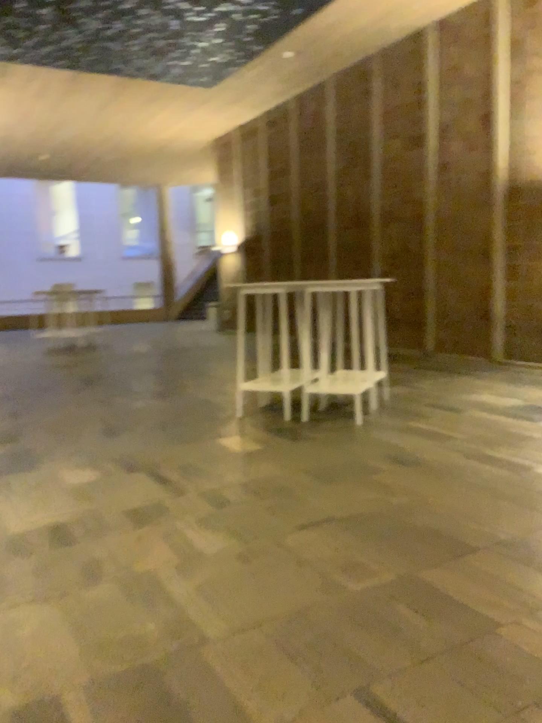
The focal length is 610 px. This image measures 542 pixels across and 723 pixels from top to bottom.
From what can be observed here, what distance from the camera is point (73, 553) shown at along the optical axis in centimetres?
270

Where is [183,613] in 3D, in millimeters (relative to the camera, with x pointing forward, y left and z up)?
(2180, 310, -931)

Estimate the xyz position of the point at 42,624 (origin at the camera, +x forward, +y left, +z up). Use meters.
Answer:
(2.13, 0.80, -0.95)

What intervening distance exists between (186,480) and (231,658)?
1795 millimetres

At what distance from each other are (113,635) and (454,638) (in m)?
1.13

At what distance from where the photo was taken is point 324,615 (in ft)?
7.00

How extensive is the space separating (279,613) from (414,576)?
0.59m

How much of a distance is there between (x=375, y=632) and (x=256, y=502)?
1308 millimetres

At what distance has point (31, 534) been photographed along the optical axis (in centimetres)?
293

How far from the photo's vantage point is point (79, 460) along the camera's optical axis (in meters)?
4.06

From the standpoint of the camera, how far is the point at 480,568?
245 cm

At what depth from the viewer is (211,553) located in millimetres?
2658

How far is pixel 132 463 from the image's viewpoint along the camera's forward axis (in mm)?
3986

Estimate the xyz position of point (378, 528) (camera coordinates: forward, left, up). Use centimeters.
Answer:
(288, -51, -83)

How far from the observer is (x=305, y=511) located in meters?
3.12

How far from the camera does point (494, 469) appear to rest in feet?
12.1
